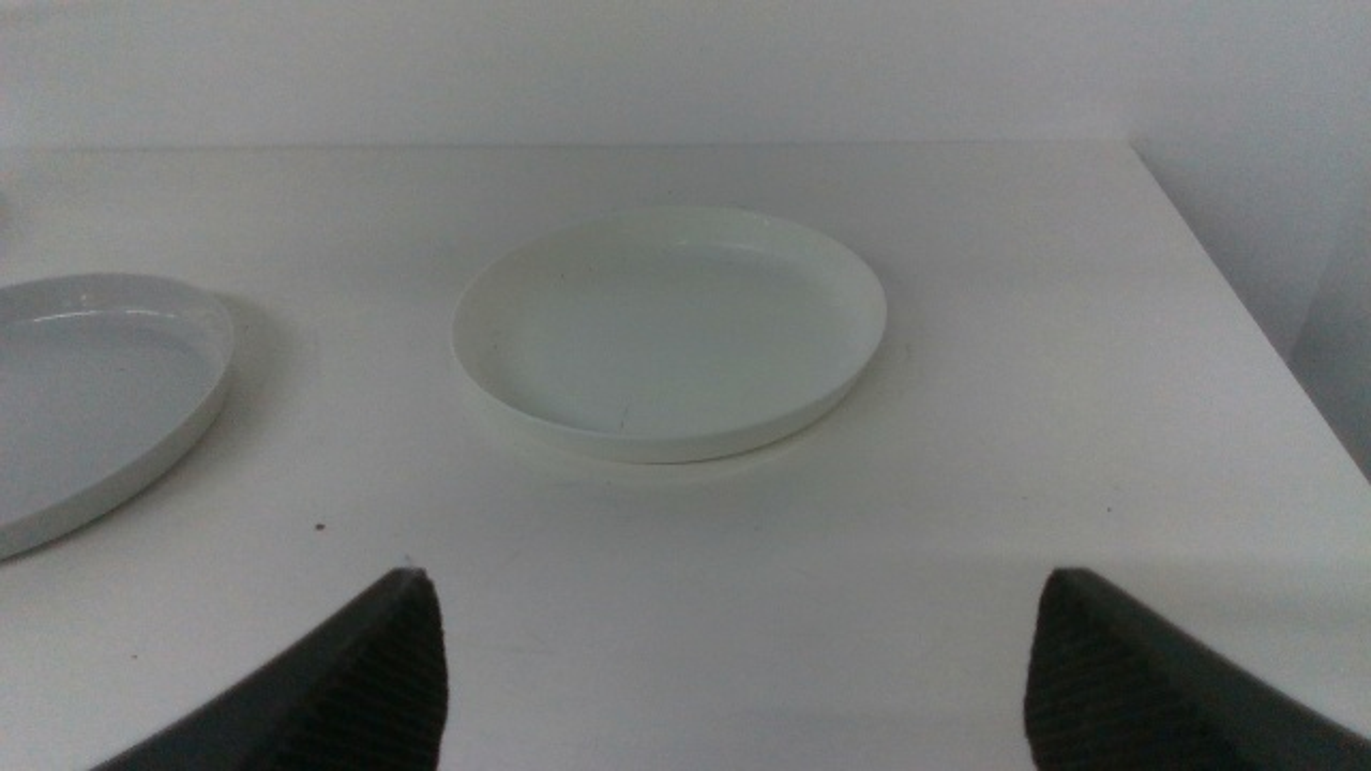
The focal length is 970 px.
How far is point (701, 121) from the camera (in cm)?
60.7
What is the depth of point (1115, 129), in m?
0.593
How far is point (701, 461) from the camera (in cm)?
36.0
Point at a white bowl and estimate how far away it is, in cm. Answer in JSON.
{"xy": [669, 328], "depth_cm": 43.1}
